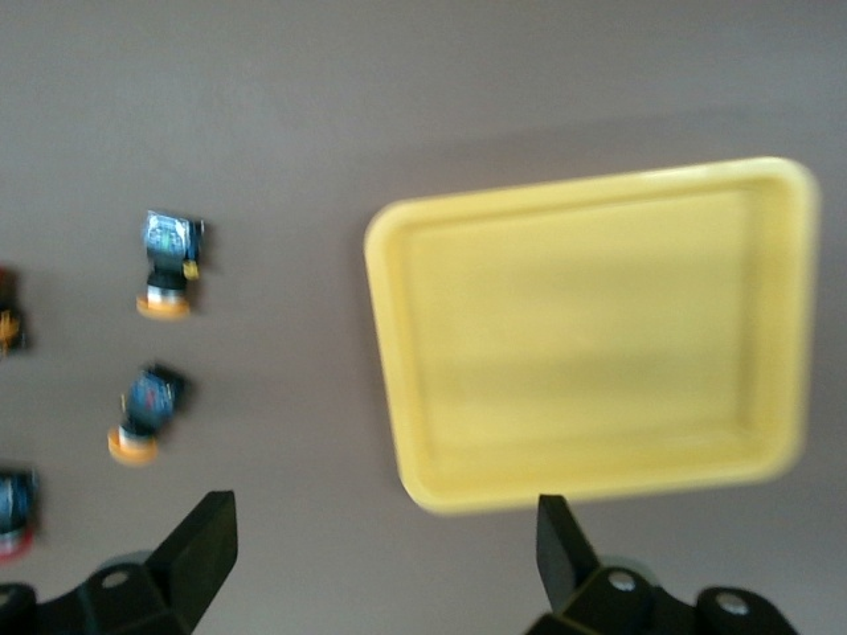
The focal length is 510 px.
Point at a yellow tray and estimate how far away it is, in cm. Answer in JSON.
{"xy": [596, 331], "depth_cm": 43.0}
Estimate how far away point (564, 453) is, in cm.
45.9
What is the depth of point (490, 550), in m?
0.486
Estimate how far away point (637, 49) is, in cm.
37.4
